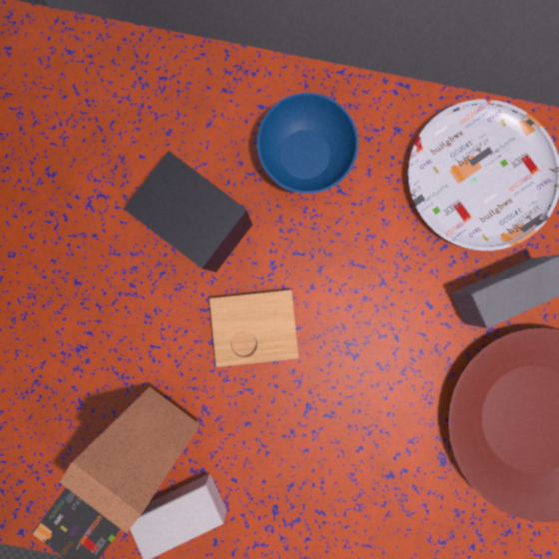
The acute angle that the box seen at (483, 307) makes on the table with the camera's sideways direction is 24°.
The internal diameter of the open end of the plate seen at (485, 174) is 18 cm.
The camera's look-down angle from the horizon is 88°.
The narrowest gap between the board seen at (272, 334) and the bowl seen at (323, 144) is 11 cm.
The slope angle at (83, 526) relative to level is 0°.
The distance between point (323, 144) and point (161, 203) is 21 cm.
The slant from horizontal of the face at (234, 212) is 0°.
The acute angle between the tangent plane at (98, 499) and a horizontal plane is 22°.
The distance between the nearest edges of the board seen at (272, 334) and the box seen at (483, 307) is 19 cm.
